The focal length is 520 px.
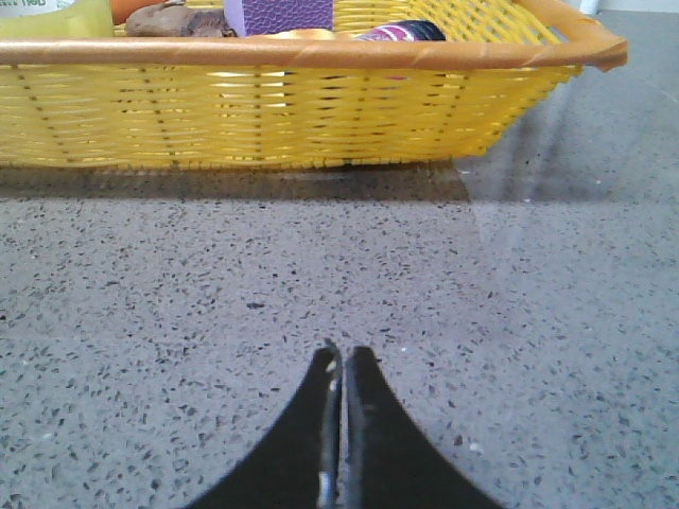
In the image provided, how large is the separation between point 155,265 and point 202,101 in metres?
0.068

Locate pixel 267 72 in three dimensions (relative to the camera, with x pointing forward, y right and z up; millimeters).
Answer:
(195, -28, 64)

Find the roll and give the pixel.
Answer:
(58, 16)

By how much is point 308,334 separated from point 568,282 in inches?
4.28

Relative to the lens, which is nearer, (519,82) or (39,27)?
(519,82)

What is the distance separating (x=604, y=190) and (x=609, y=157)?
0.139 feet

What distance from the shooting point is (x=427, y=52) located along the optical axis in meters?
0.190

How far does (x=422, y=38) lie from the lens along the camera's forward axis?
0.266 meters

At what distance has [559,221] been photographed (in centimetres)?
24.7

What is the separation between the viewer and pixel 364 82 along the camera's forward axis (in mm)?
202

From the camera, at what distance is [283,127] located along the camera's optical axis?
225 millimetres

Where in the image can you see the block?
[277,14]

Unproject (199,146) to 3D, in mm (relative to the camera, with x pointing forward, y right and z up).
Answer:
(236, -65, 44)

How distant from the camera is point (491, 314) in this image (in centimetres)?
19.5

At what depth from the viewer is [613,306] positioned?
0.202m

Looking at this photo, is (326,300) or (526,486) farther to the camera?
(326,300)

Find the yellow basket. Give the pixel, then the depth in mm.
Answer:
(285, 100), 210 mm

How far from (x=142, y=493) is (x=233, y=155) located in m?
0.150

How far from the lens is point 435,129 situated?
9.09 inches

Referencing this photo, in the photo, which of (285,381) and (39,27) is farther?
(39,27)
